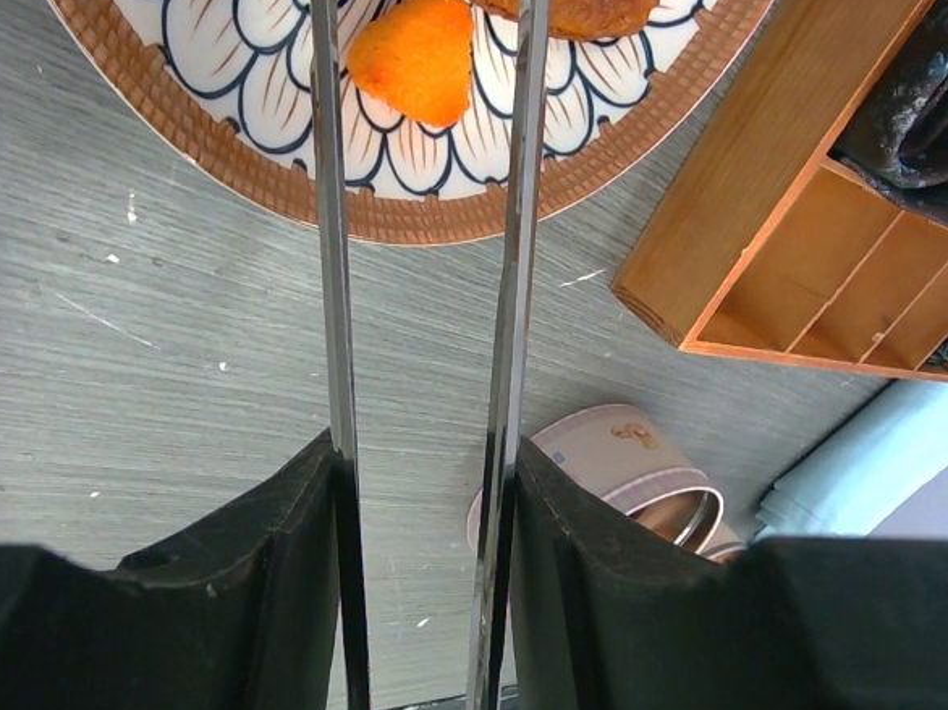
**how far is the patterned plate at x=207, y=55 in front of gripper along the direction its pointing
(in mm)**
68mm

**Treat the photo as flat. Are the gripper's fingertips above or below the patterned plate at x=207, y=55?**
below

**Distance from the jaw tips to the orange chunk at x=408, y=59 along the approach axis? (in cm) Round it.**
8cm

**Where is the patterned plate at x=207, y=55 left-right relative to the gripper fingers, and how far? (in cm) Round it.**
5cm left

